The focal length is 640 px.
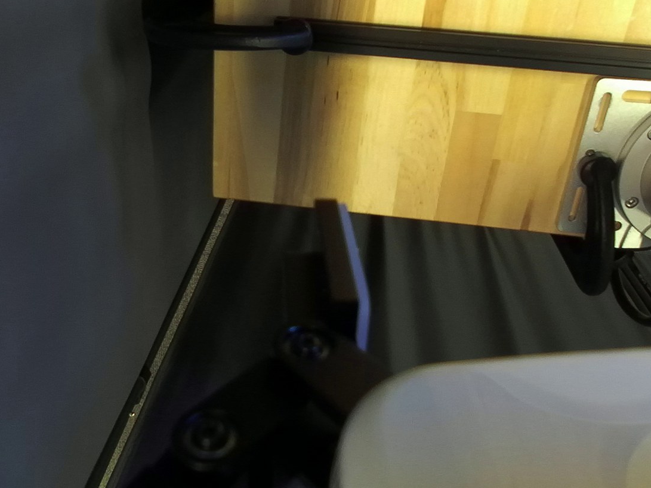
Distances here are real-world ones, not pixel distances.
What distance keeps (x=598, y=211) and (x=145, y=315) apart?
17.55 inches

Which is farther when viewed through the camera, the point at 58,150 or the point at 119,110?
the point at 119,110

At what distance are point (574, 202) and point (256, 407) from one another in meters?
0.475

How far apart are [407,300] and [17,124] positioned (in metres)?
0.442

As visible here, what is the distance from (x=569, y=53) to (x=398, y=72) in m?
0.118

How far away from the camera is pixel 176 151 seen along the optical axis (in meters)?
0.695

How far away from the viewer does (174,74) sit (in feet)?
2.160

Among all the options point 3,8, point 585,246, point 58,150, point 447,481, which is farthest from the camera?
point 585,246

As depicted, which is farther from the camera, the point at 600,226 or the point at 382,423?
the point at 600,226

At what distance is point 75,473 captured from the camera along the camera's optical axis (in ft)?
1.822

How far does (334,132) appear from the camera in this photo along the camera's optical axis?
0.510 metres

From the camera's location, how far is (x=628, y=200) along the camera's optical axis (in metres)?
0.510

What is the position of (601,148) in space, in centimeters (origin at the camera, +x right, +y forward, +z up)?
(20.5, 49.9, 7.3)

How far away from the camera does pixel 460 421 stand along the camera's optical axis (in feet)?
0.241

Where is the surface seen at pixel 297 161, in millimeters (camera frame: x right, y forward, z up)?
(-24, 524, 69)

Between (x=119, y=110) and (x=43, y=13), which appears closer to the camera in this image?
(x=43, y=13)

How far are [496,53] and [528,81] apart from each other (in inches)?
1.35

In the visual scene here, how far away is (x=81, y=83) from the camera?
1.560 ft

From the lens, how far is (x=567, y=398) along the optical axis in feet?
0.251

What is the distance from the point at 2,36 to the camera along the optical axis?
0.372 m

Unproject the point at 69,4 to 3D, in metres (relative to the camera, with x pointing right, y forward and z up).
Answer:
(-0.187, 0.444, 0.176)

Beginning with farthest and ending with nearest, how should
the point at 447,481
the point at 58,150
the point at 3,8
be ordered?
the point at 58,150
the point at 3,8
the point at 447,481

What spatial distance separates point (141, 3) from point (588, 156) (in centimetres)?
40.0
